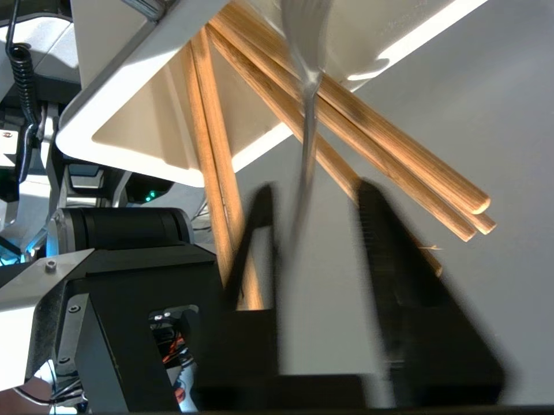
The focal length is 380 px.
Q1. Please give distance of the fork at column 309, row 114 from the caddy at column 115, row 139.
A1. 2.8 in

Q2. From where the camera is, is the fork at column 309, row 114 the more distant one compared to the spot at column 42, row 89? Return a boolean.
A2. false

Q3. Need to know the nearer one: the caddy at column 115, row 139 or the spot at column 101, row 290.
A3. the caddy at column 115, row 139

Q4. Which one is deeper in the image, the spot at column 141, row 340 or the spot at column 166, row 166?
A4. the spot at column 141, row 340

